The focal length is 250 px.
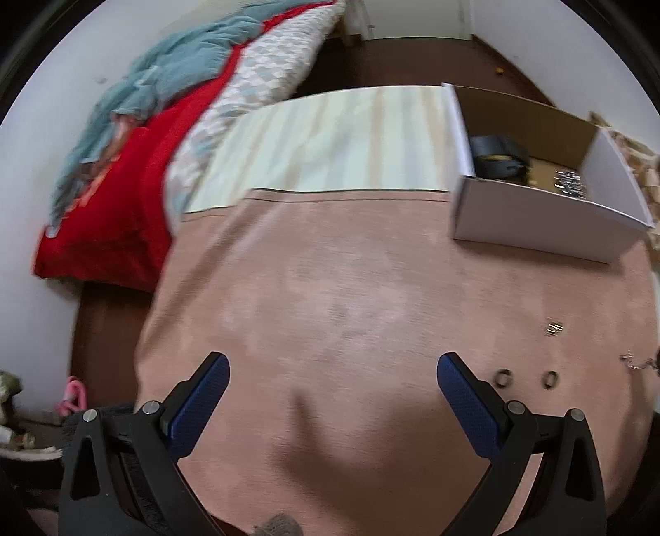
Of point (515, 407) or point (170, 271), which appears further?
point (170, 271)

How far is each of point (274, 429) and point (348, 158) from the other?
9.86 inches

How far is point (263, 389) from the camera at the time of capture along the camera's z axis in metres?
0.174

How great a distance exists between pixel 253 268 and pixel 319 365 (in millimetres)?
102

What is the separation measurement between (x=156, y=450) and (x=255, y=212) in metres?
0.218

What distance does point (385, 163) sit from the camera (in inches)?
8.70

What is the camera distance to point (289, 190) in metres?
0.233

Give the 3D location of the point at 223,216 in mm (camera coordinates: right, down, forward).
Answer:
(-115, -68, 247)

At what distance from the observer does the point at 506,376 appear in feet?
0.437

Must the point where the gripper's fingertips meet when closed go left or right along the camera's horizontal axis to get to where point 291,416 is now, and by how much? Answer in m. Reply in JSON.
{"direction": "left", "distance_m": 0.029}

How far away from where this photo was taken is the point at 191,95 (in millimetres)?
361

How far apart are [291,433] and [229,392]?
61 mm

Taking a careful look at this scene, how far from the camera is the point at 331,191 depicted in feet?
0.735

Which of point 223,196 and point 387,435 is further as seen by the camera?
point 223,196

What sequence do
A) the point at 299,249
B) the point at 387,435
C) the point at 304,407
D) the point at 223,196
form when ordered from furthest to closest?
the point at 223,196 → the point at 299,249 → the point at 304,407 → the point at 387,435

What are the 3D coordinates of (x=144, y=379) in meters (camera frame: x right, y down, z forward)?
(-0.204, 0.109, 0.203)

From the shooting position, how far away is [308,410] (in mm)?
161

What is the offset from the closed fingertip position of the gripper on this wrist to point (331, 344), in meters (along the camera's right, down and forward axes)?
(0.000, 0.011, 0.044)

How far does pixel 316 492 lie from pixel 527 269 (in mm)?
230

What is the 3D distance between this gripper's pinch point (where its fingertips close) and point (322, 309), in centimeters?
5.7

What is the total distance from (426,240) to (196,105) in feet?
1.446

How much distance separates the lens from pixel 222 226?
0.234 meters

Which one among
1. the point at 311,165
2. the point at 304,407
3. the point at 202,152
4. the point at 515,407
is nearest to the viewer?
the point at 515,407

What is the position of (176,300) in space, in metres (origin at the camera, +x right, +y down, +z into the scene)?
(-0.157, 0.021, 0.221)

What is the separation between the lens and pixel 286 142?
0.896 ft

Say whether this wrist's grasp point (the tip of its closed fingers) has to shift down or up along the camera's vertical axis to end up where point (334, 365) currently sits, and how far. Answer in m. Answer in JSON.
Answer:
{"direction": "down", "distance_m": 0.025}
